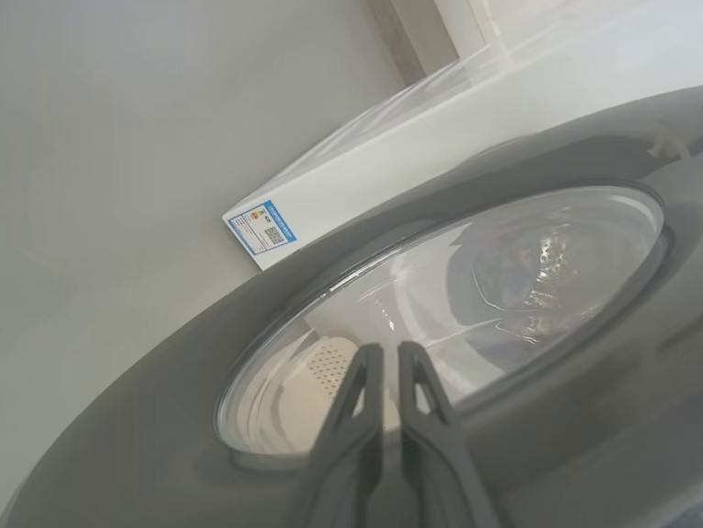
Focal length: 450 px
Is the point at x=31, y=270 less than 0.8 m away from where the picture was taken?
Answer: Yes.
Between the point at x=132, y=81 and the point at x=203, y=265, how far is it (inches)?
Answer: 11.2 in.
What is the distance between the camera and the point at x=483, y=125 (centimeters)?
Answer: 46.2 cm.
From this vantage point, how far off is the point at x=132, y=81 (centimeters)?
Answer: 70.9 cm.
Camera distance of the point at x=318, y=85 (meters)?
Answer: 1.023 m.
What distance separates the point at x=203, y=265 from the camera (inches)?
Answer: 28.1 in.
